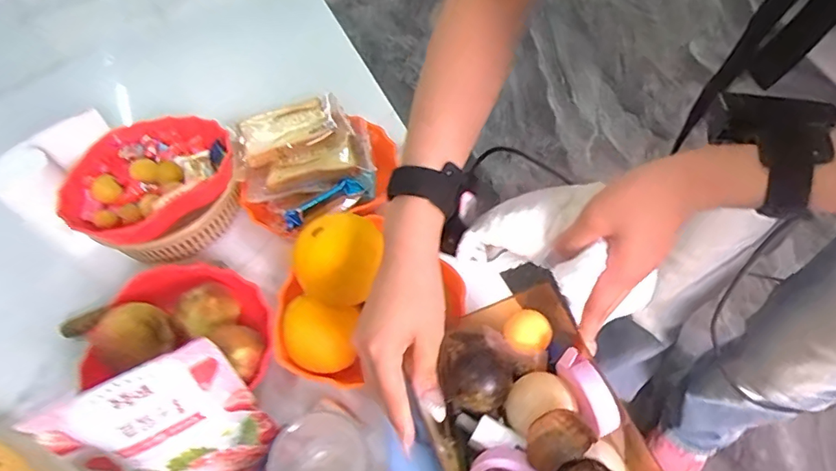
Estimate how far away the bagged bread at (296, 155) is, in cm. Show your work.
Endpoints: (236, 180), (366, 133)
Physical size ≈ 18.2 cm
Size in pixels = √((366 − 236)² + (180 − 133)²) = 138 px
Focal length ≈ 510 px
Distance = focal length × physical size / size in pixels = 510 × 18.2 / 138 = 67.3 cm
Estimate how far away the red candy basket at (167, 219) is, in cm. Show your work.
Endpoints: (58, 192), (238, 192)
Physical size ≈ 23.3 cm
Size in pixels = 238 − 58 = 180 px
Distance = focal length × physical size / size in pixels = 510 × 23.3 / 180 = 66.0 cm
